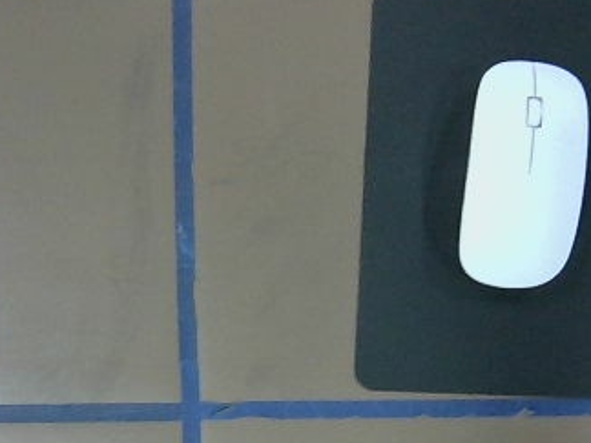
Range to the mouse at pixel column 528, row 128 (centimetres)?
approximately 41.6 centimetres
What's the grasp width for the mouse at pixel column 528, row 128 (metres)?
approximately 0.059 metres
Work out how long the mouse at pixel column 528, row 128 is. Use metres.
approximately 0.113 metres
